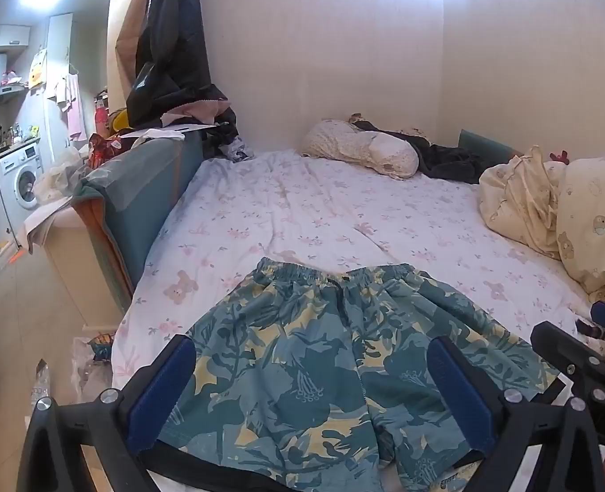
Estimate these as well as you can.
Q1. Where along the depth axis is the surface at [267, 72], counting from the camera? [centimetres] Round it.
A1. 127 cm

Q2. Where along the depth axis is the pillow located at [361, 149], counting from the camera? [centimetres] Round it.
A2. 117 cm

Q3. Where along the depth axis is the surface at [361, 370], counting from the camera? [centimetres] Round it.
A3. 31 cm

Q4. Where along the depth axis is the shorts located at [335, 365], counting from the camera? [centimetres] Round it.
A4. 32 cm

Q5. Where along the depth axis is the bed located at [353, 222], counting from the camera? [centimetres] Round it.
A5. 69 cm

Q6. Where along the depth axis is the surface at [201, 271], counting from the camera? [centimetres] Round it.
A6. 47 cm

